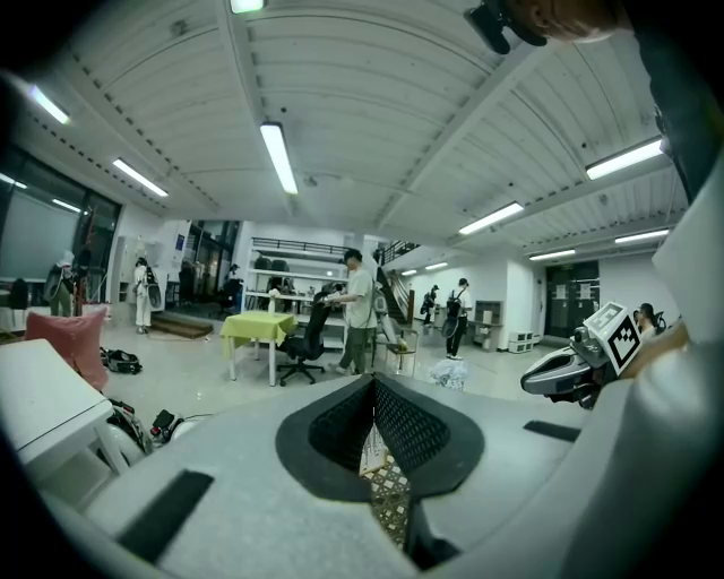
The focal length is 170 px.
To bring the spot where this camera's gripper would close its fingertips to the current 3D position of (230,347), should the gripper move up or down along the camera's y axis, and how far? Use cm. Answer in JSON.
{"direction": "down", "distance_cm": 59.1}

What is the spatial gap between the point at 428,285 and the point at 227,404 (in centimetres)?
584.2

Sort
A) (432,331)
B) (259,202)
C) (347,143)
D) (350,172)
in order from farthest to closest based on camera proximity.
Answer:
(432,331)
(259,202)
(350,172)
(347,143)

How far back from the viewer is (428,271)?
5.839 m

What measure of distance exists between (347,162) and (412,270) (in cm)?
453.3

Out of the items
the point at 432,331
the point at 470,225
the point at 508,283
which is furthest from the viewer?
the point at 432,331

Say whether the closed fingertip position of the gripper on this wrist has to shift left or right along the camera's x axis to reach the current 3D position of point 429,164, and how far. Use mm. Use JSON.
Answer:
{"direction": "right", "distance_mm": 700}

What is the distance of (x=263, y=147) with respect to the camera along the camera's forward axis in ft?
5.176

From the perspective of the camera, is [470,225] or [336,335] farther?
[336,335]

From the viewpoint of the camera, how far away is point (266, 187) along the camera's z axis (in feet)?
8.022

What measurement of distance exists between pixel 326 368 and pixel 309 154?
295.3cm

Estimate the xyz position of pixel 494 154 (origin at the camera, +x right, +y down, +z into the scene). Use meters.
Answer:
(1.489, -1.597, 1.406)

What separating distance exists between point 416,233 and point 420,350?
9.066 feet

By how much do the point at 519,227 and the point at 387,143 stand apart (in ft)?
10.921

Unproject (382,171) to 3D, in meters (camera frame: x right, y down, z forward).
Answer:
(0.213, -1.665, 2.104)

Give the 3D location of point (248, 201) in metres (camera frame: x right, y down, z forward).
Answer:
(-2.432, -1.809, 2.851)

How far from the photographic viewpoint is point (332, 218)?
361.2 centimetres

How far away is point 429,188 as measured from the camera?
7.636 ft

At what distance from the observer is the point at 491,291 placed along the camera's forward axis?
3961mm

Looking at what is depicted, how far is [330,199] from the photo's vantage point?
2918 millimetres

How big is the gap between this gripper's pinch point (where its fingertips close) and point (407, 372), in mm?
2694

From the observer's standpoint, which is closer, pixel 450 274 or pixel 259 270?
pixel 259 270

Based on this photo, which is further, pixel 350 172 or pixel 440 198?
pixel 440 198

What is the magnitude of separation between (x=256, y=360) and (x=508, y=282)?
5.526m

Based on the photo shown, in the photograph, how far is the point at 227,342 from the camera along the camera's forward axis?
61.35 inches

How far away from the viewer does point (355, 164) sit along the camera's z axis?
78.56 inches

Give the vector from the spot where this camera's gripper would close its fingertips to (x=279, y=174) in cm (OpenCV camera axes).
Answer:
(-107.3, -146.4, 160.8)
